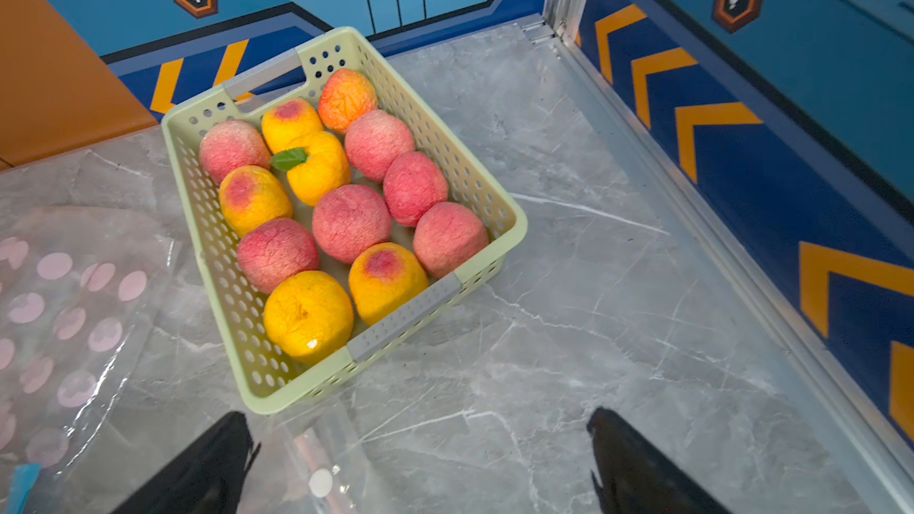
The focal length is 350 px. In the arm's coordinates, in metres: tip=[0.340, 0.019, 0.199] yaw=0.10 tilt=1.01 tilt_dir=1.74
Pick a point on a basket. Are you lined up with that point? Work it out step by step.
Basket: at (233, 305)
Going straight down, the gripper lands at: (450, 447)
Error right in the image ≈ -0.147 m
Error up in the image ≈ 0.079 m
Image right, in the arm's axes = (cos(yaw), sin(yaw)) = (cos(0.10), sin(0.10)) = (0.995, 0.100)
Image up, in the arm's axes = (-sin(yaw), cos(yaw)) = (-0.100, 0.995)
Move = error right × image right + error up × image up = -0.147 × (0.995, 0.100) + 0.079 × (-0.100, 0.995) = (-0.154, 0.064) m
Target = tip + move = (0.340, 0.019) + (-0.154, 0.064) = (0.186, 0.083) m
Length of the move = √((-0.154)² + 0.064²) = 0.167 m
Lined up (within 0.02 m)? 0.167 ≥ 0.02, so no
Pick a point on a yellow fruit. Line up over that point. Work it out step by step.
Yellow fruit: at (308, 315)
Going straight down, the gripper lands at: (450, 447)
Error right in the image ≈ -0.096 m
Error up in the image ≈ 0.076 m
Image right, in the arm's axes = (cos(yaw), sin(yaw)) = (cos(0.10), sin(0.10)) = (0.995, 0.100)
Image up, in the arm's axes = (-sin(yaw), cos(yaw)) = (-0.100, 0.995)
Move = error right × image right + error up × image up = -0.096 × (0.995, 0.100) + 0.076 × (-0.100, 0.995) = (-0.103, 0.066) m
Target = tip + move = (0.340, 0.019) + (-0.103, 0.066) = (0.237, 0.085) m
Length of the move = √((-0.103)² + 0.066²) = 0.122 m
Lined up to begin with (within 0.02 m)? 0.122 ≥ 0.02, so no
